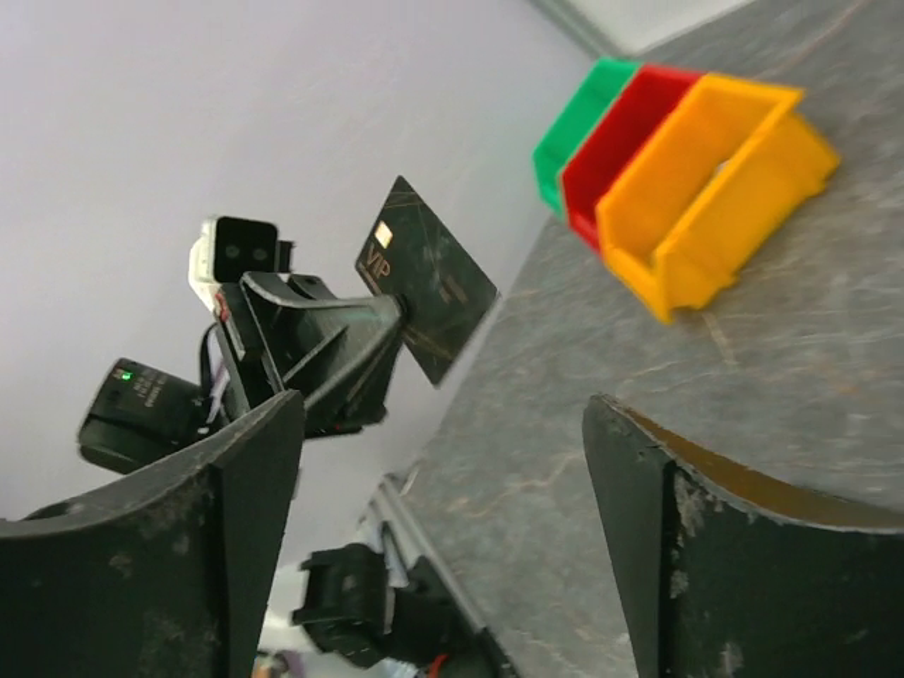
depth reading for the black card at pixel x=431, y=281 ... 237 mm
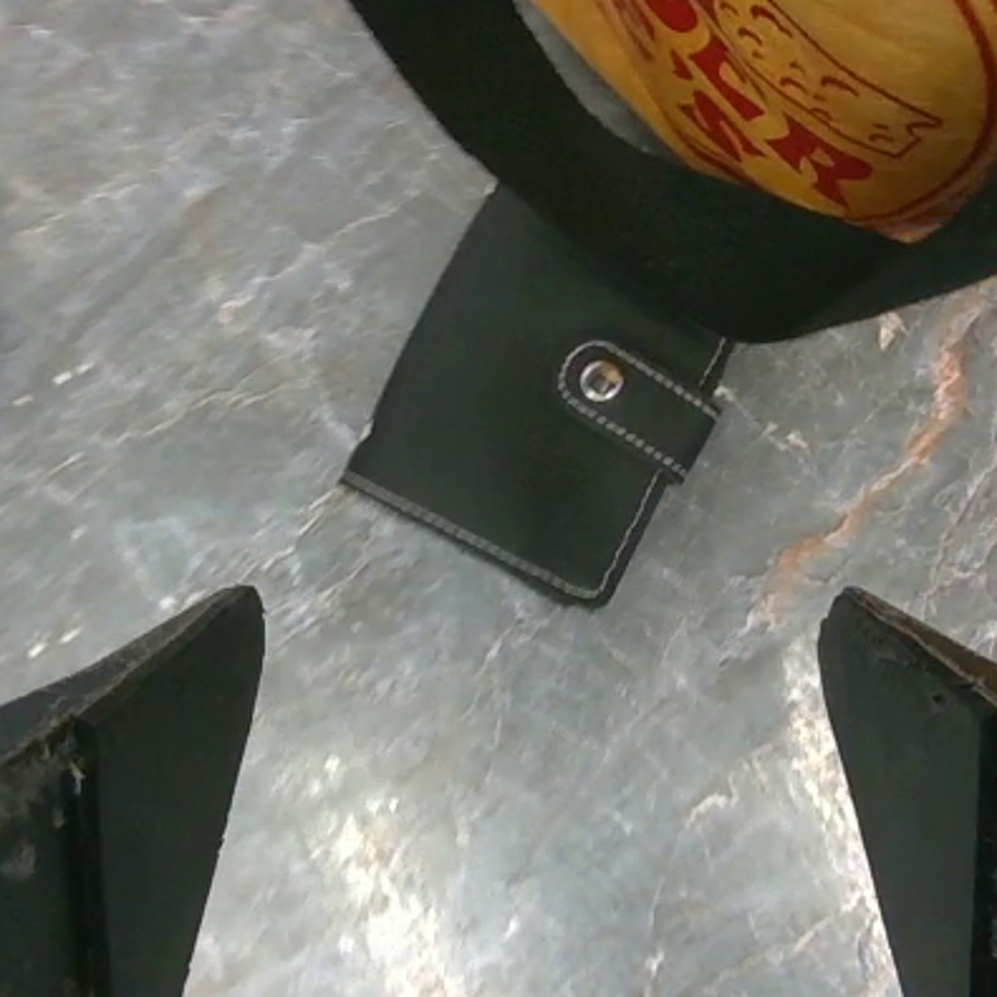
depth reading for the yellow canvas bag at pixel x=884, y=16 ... 119 mm
